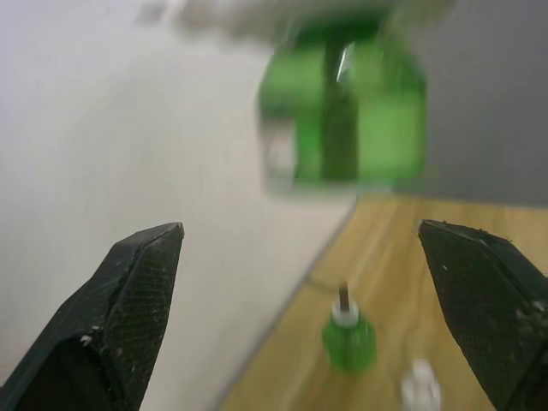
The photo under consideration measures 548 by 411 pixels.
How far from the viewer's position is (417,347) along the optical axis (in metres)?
0.29

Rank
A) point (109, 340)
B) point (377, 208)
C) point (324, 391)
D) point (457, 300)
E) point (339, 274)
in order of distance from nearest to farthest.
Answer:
point (109, 340) < point (457, 300) < point (324, 391) < point (339, 274) < point (377, 208)

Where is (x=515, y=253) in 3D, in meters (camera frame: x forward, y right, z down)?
(0.072, 0.052, 0.011)

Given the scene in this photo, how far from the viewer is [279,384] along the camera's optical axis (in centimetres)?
28.8

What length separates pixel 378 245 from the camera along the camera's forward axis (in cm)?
43.7

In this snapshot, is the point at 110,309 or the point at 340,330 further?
the point at 340,330

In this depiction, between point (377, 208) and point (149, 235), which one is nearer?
point (149, 235)

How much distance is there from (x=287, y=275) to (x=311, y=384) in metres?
0.12

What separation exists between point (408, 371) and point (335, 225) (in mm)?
232

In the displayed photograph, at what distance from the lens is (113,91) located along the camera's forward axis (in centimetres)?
18.6

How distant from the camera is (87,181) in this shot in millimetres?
179

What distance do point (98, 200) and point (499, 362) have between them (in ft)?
0.61

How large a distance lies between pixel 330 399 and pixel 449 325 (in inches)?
8.59

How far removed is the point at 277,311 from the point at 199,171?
0.612 ft

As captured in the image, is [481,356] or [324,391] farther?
[324,391]

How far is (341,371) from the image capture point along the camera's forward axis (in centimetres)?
28.7

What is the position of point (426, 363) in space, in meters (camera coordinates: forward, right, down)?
(0.273, 0.125, 0.130)

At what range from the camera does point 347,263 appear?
0.42 metres

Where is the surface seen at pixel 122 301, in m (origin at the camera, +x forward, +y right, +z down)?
(0.064, -0.029, 0.019)

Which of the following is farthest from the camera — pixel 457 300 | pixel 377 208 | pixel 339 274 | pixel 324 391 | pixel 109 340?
pixel 377 208

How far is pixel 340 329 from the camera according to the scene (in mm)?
285

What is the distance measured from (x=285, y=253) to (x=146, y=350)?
298 millimetres

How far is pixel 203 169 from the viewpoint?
0.25m
